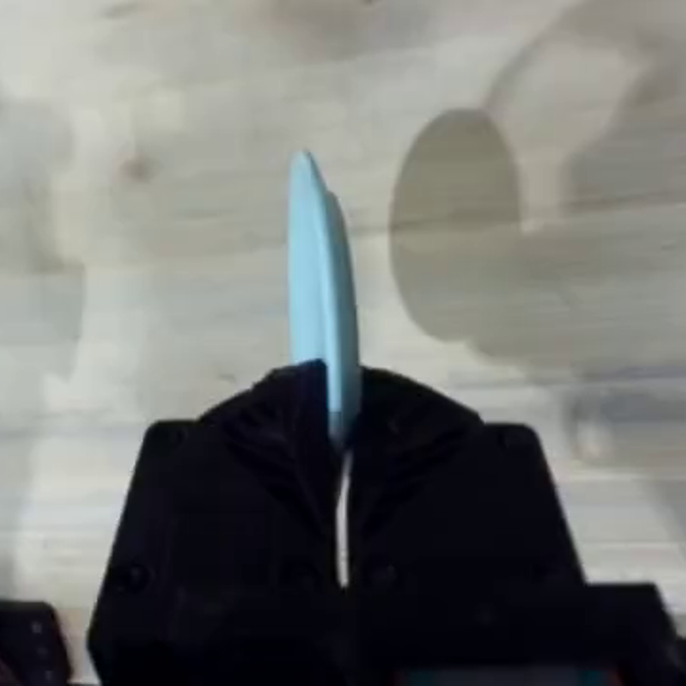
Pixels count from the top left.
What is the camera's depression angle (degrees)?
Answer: 67 deg
